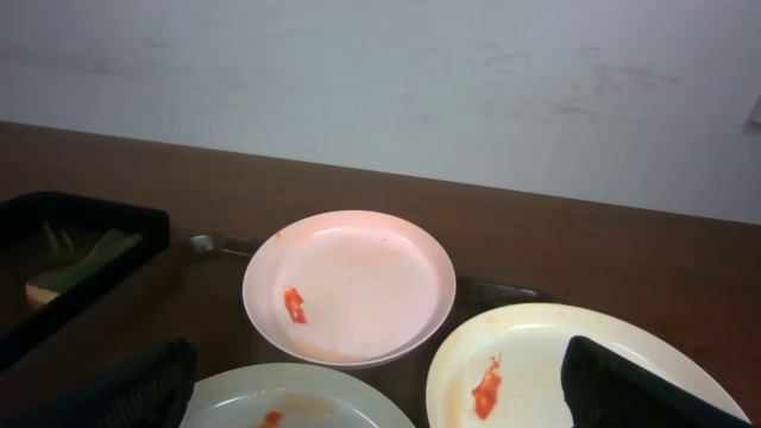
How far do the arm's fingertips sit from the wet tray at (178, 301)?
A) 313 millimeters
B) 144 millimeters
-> A)
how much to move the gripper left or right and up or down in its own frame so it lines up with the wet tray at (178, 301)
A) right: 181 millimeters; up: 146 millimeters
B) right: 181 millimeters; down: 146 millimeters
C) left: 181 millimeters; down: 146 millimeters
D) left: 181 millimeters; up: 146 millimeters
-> C)
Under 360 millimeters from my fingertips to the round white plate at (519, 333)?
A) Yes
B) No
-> A)
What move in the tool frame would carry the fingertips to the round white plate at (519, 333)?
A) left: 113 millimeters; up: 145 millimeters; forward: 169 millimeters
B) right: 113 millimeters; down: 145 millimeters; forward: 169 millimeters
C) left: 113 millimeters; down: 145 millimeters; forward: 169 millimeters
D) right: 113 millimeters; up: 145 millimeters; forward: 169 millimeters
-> B)
